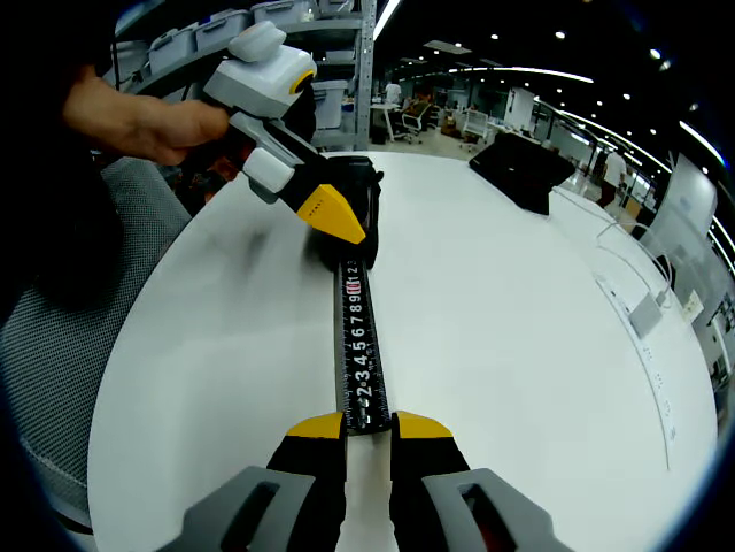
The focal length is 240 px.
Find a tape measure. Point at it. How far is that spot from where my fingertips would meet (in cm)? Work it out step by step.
Where the fingertips would meet: at (377, 402), depth ≈ 12.5 cm
Tape measure: at (363, 401), depth ≈ 11.4 cm
Ahead = object depth - fingertip depth = 11.4 - 12.5 = -1.1 cm
Right of the fingertips ≈ -0.8 cm
Down from the fingertips ≈ -0.6 cm
Straight-line distance = √(ahead² + right² + down²) = √((-1.1)² + (-0.8)² + (-0.6)²) = 1.5 cm
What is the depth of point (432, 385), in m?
0.14
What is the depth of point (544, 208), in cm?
34.2
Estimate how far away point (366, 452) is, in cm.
11.4
